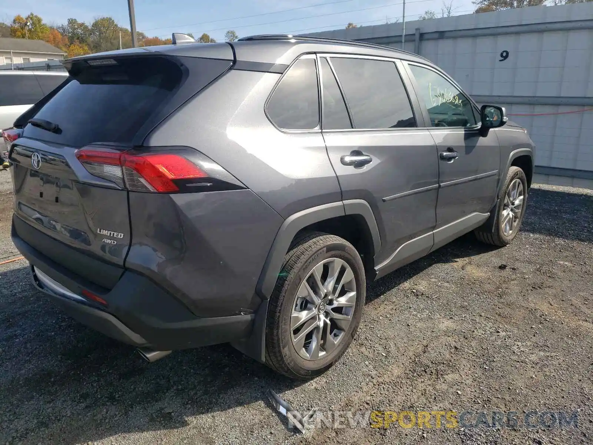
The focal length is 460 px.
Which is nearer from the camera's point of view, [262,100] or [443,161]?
[262,100]

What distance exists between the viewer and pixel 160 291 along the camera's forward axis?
2029mm

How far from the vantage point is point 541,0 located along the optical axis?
26.0 metres

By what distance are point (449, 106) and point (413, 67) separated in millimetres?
523

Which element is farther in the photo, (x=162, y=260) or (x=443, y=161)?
(x=443, y=161)

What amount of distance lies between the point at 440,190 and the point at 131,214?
2329mm

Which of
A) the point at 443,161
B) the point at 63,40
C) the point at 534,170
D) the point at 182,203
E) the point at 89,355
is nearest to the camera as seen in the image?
the point at 182,203

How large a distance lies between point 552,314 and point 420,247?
112 cm

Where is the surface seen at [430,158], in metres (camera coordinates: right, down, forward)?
(0.97, -0.47, 3.32)

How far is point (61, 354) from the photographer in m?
2.88

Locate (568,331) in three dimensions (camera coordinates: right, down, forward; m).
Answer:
(1.90, 0.76, 3.20)

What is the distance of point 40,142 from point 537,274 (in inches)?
161

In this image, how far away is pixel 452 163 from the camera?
11.7ft

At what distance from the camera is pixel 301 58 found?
2.60 metres

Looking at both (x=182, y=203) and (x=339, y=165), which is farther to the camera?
(x=339, y=165)

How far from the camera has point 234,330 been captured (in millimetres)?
2268

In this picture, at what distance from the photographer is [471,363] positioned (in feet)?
9.24

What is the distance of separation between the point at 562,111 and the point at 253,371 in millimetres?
7775

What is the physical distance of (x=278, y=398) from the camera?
2498mm

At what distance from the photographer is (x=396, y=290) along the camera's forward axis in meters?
3.84

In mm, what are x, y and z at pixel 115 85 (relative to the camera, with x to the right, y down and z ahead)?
(-933, -704, 2354)

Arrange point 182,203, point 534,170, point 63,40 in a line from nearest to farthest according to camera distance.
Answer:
point 182,203, point 534,170, point 63,40

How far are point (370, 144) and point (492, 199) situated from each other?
2060 mm
